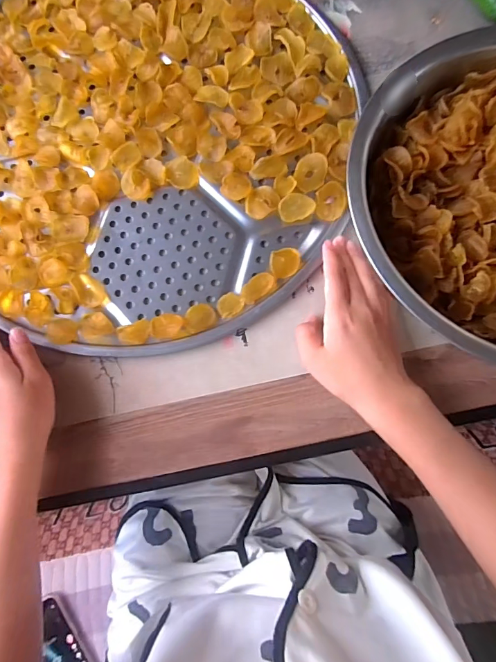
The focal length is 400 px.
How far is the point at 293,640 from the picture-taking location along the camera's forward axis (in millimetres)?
273

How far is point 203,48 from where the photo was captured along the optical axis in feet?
1.440

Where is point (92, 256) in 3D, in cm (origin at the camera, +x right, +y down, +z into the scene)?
(-16.5, -7.9, 40.5)

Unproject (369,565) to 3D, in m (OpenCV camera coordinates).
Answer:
(0.095, 0.186, 0.354)

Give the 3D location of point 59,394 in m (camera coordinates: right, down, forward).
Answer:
(-0.186, 0.060, 0.386)

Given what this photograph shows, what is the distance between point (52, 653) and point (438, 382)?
0.592m

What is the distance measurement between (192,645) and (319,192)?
0.396 meters

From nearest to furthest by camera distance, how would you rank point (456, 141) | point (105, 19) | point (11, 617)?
point (11, 617)
point (456, 141)
point (105, 19)

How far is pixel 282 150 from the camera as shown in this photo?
16.52 inches

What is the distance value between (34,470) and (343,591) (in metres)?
0.265

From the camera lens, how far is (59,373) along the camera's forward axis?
0.388 meters

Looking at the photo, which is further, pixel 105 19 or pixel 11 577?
pixel 105 19

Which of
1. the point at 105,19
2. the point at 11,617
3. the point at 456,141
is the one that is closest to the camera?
the point at 11,617

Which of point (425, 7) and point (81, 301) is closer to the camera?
point (81, 301)

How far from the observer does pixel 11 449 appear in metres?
0.323

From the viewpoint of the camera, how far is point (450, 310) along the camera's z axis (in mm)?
371

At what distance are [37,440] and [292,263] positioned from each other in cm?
28.5

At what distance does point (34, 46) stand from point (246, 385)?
18.66 inches

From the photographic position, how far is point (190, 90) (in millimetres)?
430

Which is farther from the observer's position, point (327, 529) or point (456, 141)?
point (327, 529)

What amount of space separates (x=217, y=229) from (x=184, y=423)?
0.200 meters

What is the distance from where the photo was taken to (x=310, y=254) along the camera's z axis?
41.2cm

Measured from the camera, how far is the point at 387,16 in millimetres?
461
